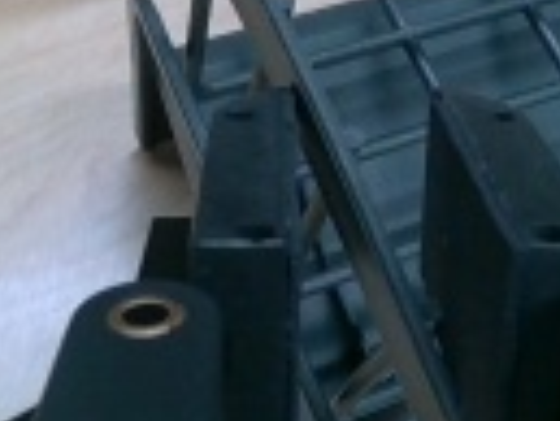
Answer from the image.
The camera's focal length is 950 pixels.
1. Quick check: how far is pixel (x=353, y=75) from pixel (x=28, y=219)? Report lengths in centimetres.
approximately 7.5 centimetres
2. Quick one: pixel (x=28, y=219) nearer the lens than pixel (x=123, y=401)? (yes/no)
no
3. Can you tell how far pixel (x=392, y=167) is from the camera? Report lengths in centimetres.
approximately 19.2 centimetres
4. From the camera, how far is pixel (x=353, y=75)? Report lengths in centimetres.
approximately 19.9 centimetres
